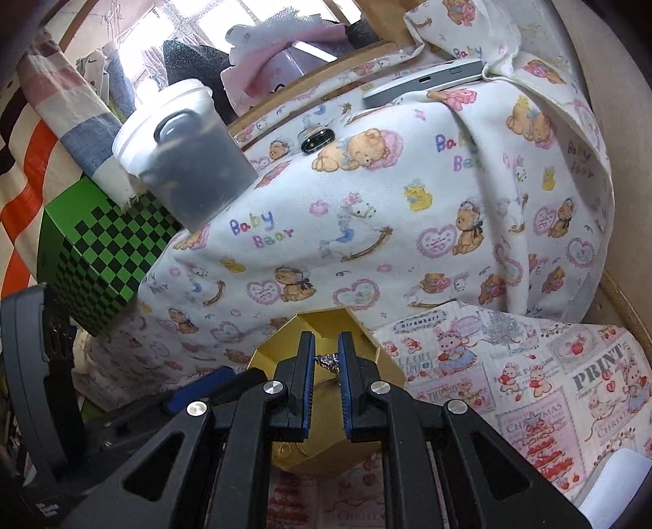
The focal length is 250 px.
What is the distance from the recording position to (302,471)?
0.345 feet

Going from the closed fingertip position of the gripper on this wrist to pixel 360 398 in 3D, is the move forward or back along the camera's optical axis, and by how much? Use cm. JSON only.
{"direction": "back", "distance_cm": 5.4}

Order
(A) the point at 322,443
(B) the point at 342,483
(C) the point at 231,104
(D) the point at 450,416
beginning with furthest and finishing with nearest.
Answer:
(C) the point at 231,104, (A) the point at 322,443, (B) the point at 342,483, (D) the point at 450,416

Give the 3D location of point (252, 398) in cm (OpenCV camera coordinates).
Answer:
(-2.4, 4.0, 7.2)

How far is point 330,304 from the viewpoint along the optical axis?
0.631 feet

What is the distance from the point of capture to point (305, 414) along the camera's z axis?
0.069 m

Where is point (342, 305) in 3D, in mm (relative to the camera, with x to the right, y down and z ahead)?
(13, 24, 192)

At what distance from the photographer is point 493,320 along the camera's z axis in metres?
0.153

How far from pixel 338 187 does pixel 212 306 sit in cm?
14.8

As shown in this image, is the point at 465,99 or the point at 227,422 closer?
the point at 227,422

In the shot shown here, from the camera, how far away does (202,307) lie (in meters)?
0.200

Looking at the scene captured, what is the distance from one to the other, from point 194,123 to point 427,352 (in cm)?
23.0

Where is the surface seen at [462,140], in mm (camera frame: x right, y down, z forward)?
(75, -74, 108)

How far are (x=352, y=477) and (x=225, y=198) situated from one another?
8.03 inches

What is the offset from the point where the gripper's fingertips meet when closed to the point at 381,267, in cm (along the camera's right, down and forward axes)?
(3.6, -4.1, 3.5)

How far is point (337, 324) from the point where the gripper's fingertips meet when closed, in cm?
6.2

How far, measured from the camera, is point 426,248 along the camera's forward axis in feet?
0.488

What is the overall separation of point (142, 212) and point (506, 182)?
1.058 ft

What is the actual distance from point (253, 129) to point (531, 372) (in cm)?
30.5

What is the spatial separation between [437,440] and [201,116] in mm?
218

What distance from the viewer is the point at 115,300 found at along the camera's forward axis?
17.2 cm

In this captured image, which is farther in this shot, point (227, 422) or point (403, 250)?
point (403, 250)

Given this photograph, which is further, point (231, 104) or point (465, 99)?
point (231, 104)

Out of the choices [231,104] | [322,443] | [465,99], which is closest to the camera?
[465,99]

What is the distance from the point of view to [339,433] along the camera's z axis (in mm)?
141

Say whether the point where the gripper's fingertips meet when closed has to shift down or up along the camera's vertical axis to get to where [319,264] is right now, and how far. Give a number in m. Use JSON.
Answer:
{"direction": "up", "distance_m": 0.043}

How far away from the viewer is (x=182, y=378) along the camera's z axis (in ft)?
0.959
